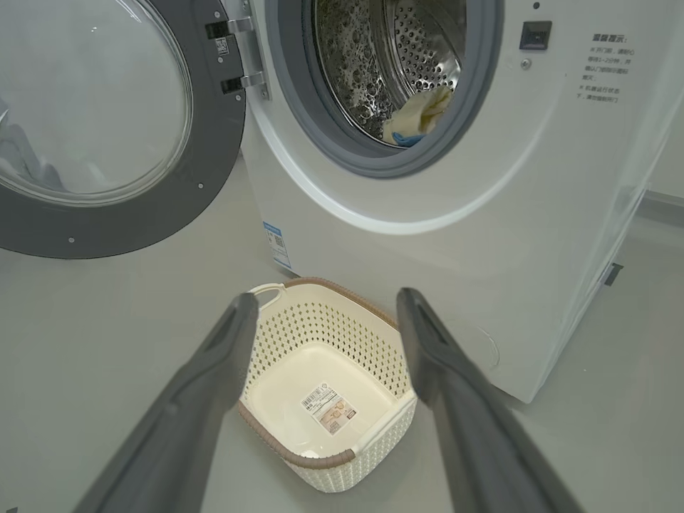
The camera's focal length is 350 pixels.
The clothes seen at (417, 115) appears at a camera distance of 0.539 m.
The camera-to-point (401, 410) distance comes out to 0.373 m.
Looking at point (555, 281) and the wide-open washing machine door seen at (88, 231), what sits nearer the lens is point (555, 281).
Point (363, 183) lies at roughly 0.519 m from the camera.
